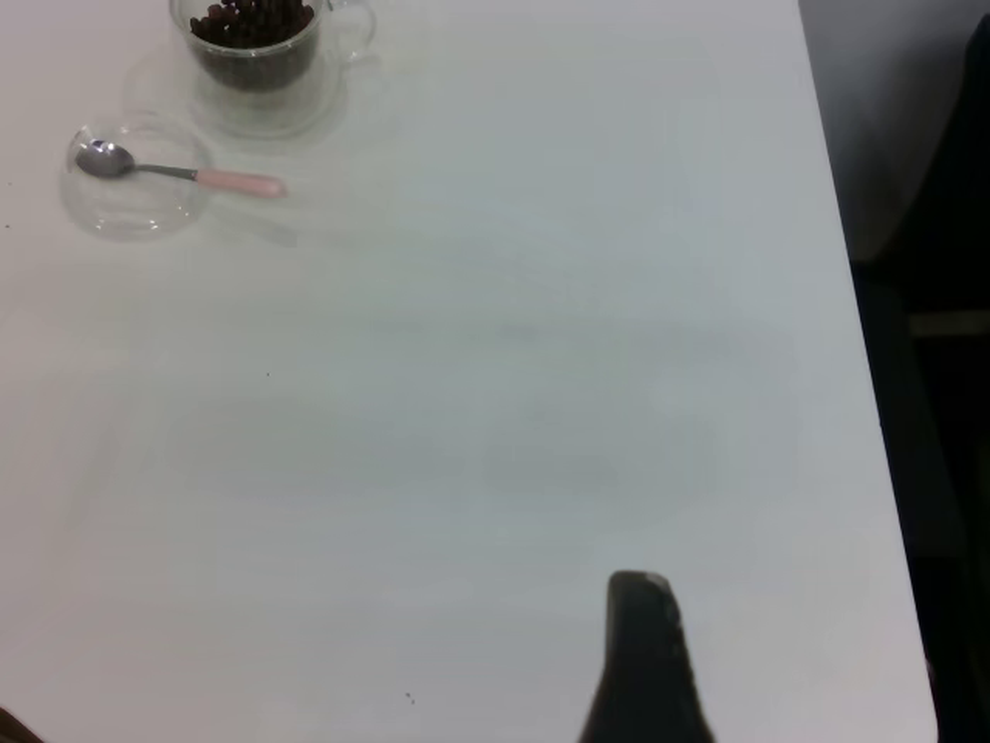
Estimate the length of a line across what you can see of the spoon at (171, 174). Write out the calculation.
Real size ≈ 12.0 cm
Edge pixels: (78, 154), (279, 198)
Apparent size = √((279 − 78)² + (198 − 154)²) = 206 px
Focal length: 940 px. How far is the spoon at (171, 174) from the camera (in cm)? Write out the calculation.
Distance = focal length × real size ÷ apparent size = 940 × 12.0 ÷ 206 = 54.8 cm
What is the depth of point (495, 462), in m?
0.487
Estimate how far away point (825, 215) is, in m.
0.576
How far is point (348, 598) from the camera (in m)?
0.449
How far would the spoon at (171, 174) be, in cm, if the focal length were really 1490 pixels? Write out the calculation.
Distance = focal length × real size ÷ apparent size = 1490 × 12.0 ÷ 206 = 86.8 cm
